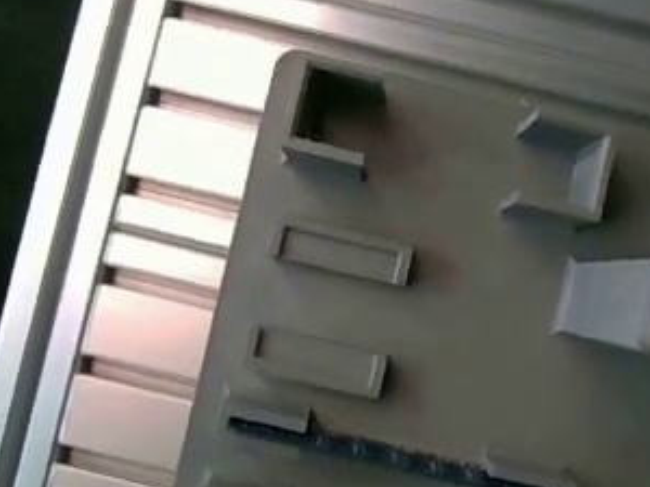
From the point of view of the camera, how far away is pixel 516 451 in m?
0.36

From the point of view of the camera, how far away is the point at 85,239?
1.235 ft

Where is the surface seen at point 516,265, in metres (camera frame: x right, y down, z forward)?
(0.082, 0.009, 0.363)

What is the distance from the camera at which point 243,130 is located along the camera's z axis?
376 millimetres

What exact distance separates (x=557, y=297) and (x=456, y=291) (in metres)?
0.04

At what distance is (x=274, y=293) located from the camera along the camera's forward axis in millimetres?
365

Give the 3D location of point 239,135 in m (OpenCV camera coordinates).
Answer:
(-0.037, -0.047, 0.376)

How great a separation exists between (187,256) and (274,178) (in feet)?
0.17

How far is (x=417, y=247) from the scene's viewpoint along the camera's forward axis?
1.194 ft

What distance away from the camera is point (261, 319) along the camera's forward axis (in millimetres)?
364

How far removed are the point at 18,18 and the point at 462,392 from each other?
106.5 centimetres

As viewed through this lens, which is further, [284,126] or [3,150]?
[3,150]

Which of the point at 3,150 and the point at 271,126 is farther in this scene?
the point at 3,150

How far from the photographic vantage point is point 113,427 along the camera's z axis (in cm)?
37.3

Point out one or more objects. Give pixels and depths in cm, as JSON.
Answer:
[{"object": "grey holder plate", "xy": [456, 291], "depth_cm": 36.3}]

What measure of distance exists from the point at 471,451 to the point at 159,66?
214 millimetres

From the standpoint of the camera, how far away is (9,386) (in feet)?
1.23

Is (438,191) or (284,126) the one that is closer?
(284,126)
